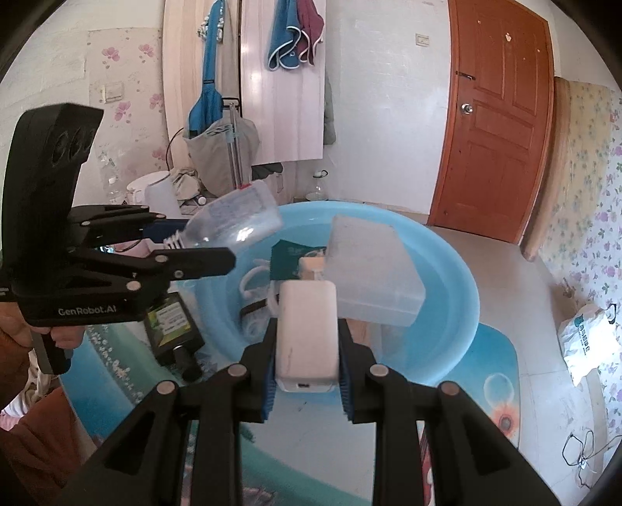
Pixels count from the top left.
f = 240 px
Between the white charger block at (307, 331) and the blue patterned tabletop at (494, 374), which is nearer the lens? The white charger block, I think.
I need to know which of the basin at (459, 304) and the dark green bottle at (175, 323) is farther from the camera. The dark green bottle.
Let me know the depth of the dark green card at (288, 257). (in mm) It's roughly 211 millimetres from the lens.
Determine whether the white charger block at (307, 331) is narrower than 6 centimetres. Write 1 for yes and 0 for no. 1
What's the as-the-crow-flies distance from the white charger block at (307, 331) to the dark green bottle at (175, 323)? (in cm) Best guess: 17.6 centimetres.
